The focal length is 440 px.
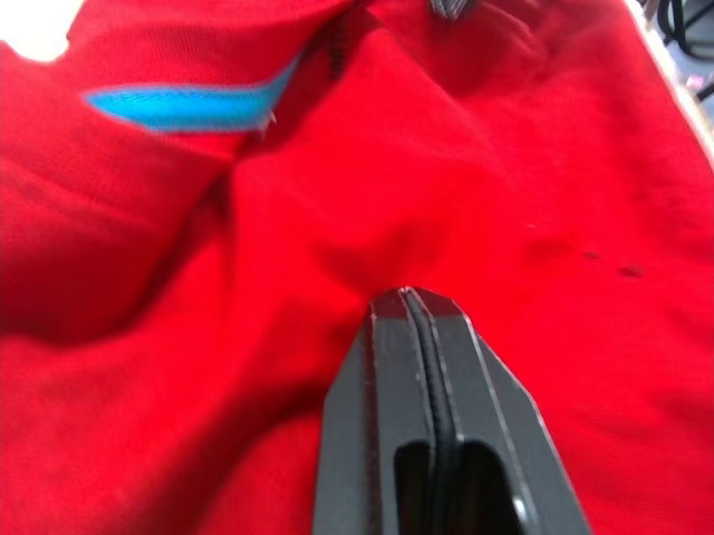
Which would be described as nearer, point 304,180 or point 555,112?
point 304,180

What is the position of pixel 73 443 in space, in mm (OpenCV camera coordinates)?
(-42, 26, 65)

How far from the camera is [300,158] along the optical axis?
103 millimetres

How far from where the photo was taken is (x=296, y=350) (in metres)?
0.079

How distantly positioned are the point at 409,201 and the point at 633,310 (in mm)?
58

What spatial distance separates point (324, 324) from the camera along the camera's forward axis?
83 millimetres

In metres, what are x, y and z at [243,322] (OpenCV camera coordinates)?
(-0.020, 0.010, 0.077)

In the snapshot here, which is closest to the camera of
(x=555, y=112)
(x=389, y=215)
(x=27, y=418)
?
(x=27, y=418)

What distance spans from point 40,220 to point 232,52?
50 mm

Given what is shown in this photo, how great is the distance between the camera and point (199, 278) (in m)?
0.086

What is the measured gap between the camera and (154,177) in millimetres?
78

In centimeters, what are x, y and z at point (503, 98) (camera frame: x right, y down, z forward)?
(4.6, -5.2, 13.6)

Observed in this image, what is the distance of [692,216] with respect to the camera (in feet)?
0.364

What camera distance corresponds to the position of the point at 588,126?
0.134 meters

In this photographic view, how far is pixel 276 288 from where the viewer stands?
0.082 meters

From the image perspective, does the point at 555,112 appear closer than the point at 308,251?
No

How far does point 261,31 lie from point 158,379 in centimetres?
7.5

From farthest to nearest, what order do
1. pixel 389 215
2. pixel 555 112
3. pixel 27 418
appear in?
pixel 555 112 → pixel 389 215 → pixel 27 418

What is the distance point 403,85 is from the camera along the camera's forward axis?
0.117 meters

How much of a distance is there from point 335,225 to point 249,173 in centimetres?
2.2

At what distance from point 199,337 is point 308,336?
0.019 m

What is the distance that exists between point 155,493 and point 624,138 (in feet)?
0.481
